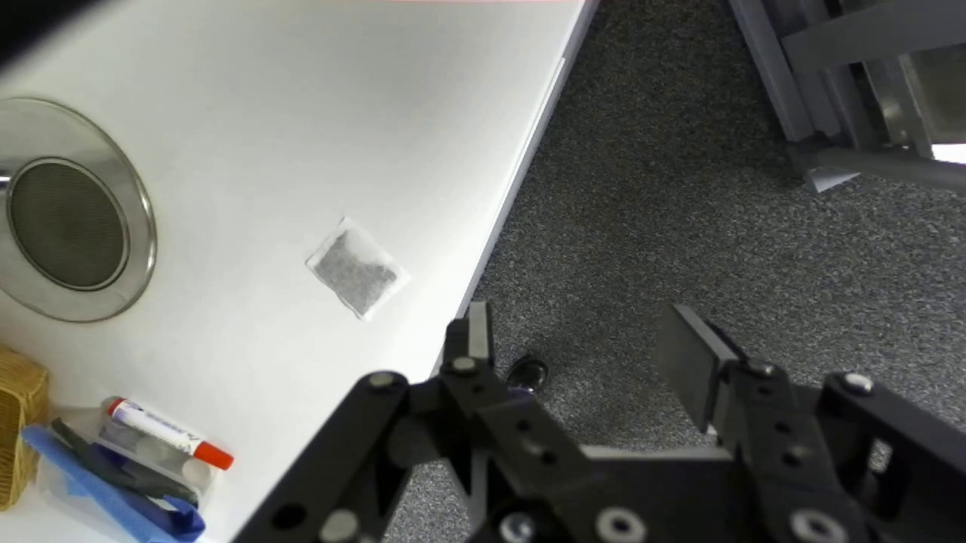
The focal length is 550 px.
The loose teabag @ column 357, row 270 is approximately 7.7 cm in width.
